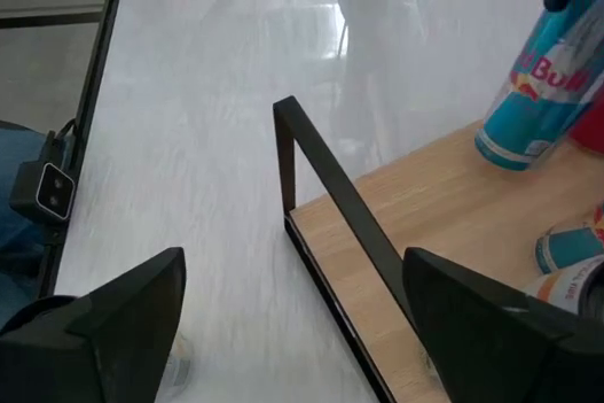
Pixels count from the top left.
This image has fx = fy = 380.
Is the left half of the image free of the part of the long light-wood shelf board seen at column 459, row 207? Yes.
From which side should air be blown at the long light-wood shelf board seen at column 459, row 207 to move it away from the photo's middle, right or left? Left.
